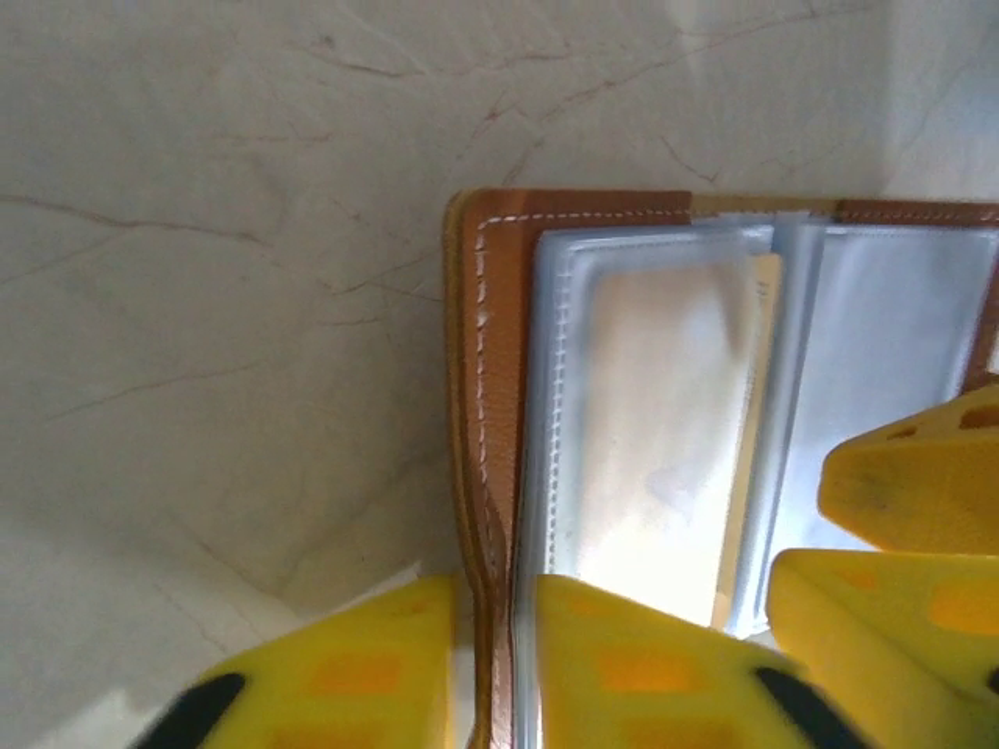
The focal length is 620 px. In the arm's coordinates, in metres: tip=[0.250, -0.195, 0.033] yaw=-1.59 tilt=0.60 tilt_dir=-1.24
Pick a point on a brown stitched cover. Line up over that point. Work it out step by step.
Brown stitched cover: pixel (494, 227)
Going straight down, the gripper lands at: (473, 587)
Offset right in the picture ≈ 0.006 m
Offset up in the picture ≈ 0.056 m
Picture right, in the arm's axes = (cos(yaw), sin(yaw)) = (cos(-1.59), sin(-1.59)) = (-0.019, -1.000)
Picture up, in the arm's axes = (-sin(yaw), cos(yaw)) = (1.000, -0.019)
Move = offset right · picture right + offset up · picture up = 0.006 · (-0.019, -1.000) + 0.056 · (1.000, -0.019) = (0.056, -0.007) m
Target = tip + move = (0.250, -0.195) + (0.056, -0.007) = (0.306, -0.202) m
Length of the move = √(0.056² + (-0.007)²) = 0.056 m
Lined up before moving (within 0.02 m)? 0.056 ≥ 0.02, so no
